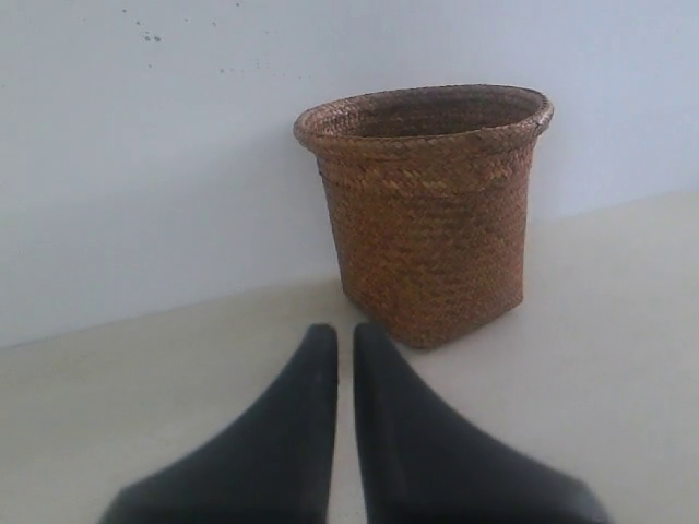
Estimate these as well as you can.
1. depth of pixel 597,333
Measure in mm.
546 mm
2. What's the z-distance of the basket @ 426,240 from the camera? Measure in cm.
48 cm
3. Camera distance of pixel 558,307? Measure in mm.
596 mm
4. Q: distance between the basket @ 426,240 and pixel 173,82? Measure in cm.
33 cm
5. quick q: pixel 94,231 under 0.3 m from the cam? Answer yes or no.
No
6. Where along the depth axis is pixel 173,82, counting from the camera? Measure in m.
0.58 m
